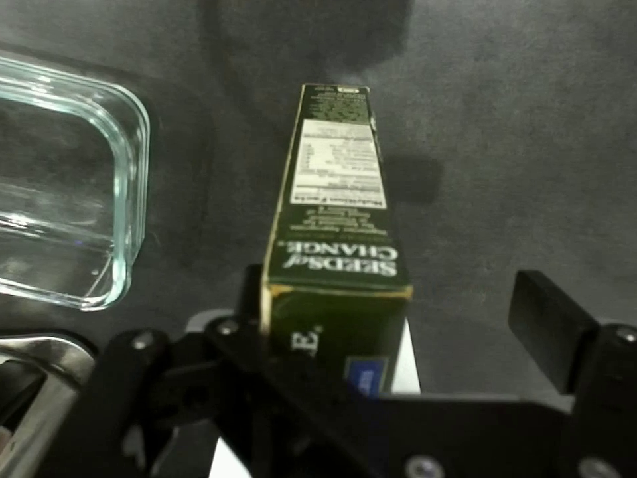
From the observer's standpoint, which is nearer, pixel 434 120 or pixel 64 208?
pixel 434 120

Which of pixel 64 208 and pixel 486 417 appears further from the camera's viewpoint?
pixel 64 208

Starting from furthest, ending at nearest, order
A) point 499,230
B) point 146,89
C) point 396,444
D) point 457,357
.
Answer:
point 457,357
point 499,230
point 146,89
point 396,444

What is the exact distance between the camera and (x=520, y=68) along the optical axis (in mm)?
259

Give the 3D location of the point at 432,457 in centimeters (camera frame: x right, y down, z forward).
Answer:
(1.7, 3.2, 7.2)

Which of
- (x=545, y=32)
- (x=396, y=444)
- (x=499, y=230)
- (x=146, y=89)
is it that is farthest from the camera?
(x=499, y=230)

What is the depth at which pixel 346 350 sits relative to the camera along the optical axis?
0.369 feet

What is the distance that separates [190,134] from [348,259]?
7.98 inches

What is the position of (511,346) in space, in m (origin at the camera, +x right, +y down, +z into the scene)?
(0.136, 0.075, 0.346)

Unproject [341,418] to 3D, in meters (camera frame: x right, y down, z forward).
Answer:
(0.004, 0.030, 0.081)

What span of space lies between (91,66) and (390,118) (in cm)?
16.9

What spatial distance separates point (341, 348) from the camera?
11.2 centimetres

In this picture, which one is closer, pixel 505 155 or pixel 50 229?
pixel 505 155

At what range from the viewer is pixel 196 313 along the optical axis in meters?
0.355

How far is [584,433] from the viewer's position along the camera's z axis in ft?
0.255

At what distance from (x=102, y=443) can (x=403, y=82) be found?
0.236 metres

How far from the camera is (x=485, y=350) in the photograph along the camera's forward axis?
1.148 ft

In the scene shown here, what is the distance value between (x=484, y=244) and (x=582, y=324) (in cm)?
18.5

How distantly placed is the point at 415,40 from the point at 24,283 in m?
0.258

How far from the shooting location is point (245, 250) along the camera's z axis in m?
0.325

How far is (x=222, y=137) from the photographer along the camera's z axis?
0.936 ft

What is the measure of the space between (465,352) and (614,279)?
0.106 m

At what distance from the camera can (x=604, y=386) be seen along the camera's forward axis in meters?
0.093
